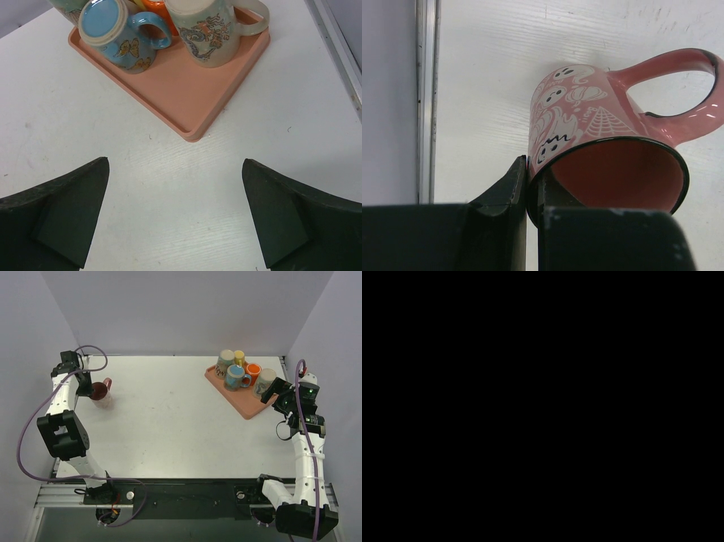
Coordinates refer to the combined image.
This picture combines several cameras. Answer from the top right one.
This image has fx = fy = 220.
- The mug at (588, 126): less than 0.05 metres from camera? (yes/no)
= no
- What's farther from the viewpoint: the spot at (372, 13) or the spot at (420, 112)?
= spot at (420, 112)
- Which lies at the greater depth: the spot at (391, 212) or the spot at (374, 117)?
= spot at (374, 117)
